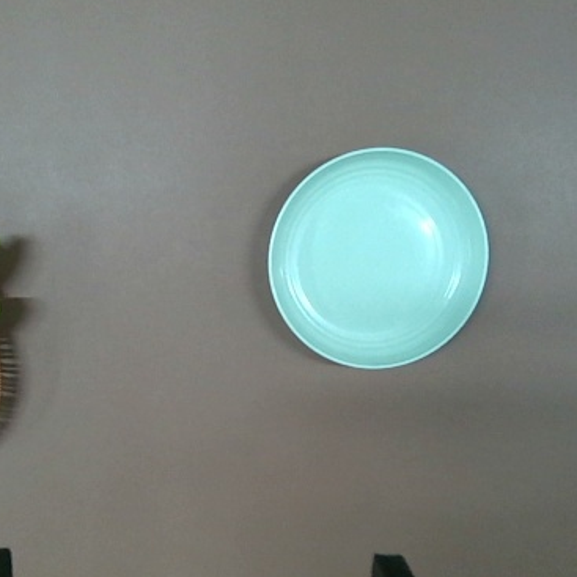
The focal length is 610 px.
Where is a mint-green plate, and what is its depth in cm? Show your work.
Position in the image: (378, 249)
Endpoints: (269, 258), (488, 258)
Size in the image = 488 − 269 = 219 px
Real size ≈ 19.7 cm
Distance = focal length × real size / size in the image = 610 × 19.7 / 219 = 54.9 cm
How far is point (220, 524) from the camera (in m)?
0.639
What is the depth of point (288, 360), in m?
0.599
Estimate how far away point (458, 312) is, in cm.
56.3
